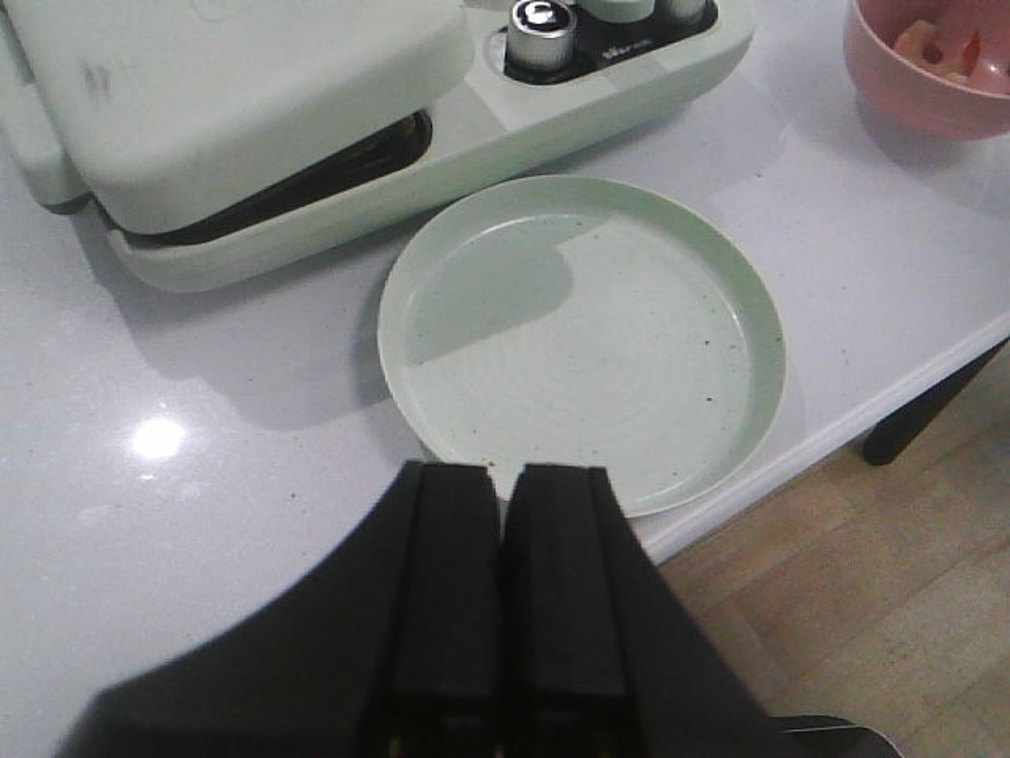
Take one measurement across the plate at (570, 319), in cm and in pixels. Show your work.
Physical span ~ 18.4 cm
Opposite edges: (379, 314), (785, 371)
Span in the image = sqrt((785 - 379)**2 + (371 - 314)**2) = 410 px
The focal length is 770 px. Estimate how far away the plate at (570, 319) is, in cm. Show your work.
Distance = focal length * physical span / span in the image = 770 * 18.4 / 410 = 34.6 cm
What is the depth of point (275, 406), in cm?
34.2
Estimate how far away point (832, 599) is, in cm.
109.0
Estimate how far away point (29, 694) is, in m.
0.275
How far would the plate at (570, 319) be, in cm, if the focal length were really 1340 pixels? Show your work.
Distance = focal length * physical span / span in the image = 1340 * 18.4 / 410 = 60.1 cm
